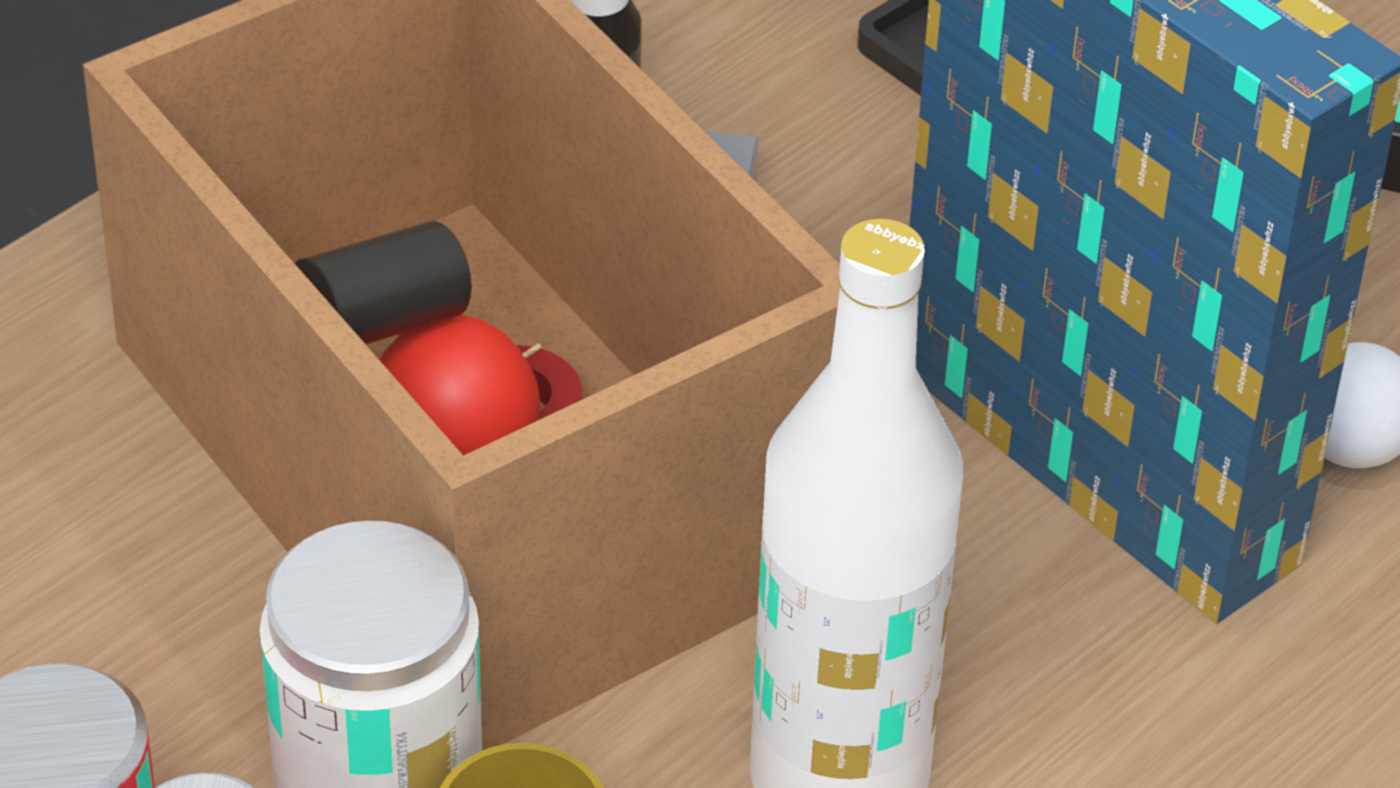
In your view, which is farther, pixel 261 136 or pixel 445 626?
pixel 261 136

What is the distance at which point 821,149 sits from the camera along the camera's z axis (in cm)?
184.6

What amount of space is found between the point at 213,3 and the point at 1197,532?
6.227 feet

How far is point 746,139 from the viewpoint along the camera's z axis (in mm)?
1806

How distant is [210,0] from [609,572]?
6.226 feet

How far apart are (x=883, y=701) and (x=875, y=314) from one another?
7.68 inches

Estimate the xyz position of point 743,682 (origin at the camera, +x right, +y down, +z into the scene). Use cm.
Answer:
(1.9, 12.4, 160.6)

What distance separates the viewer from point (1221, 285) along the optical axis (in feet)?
4.981

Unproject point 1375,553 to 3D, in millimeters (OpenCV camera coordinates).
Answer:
(301, 71, 1668)

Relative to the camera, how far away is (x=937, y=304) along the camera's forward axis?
1690 millimetres

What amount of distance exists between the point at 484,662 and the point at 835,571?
0.178 meters

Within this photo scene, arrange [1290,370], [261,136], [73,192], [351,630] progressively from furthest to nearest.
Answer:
[73,192], [261,136], [1290,370], [351,630]

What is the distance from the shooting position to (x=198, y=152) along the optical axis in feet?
5.495

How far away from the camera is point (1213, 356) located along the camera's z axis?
1.545m

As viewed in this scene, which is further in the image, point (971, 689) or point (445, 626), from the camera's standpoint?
point (971, 689)

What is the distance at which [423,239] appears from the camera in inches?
63.14

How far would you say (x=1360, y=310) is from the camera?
177.6 cm
